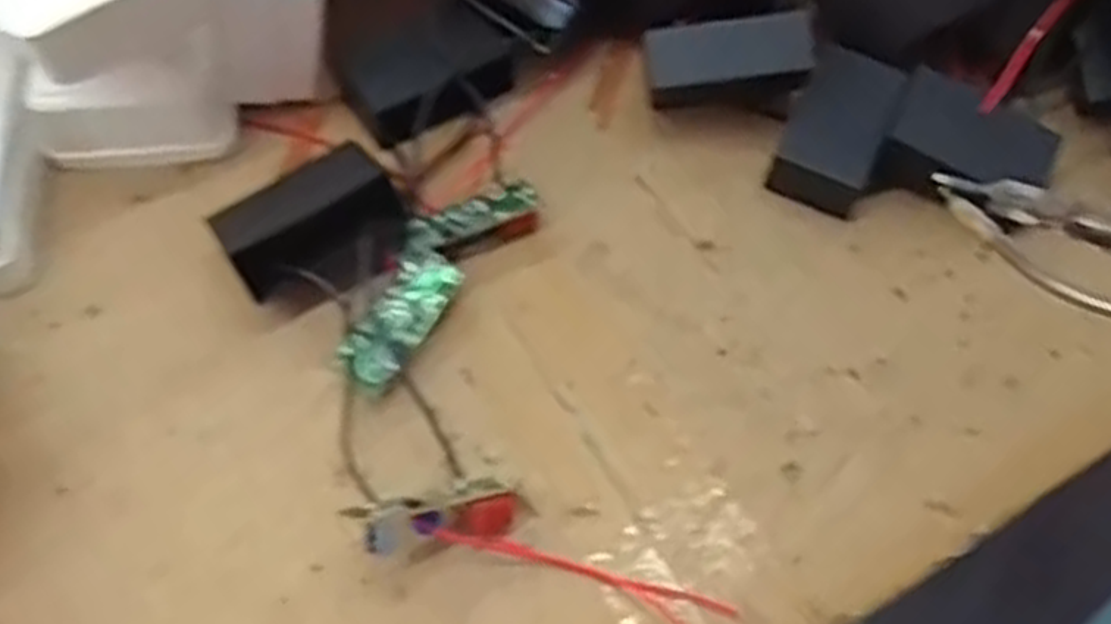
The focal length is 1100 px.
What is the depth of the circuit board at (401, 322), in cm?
30.0
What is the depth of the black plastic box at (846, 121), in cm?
33.8
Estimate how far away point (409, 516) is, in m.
0.271
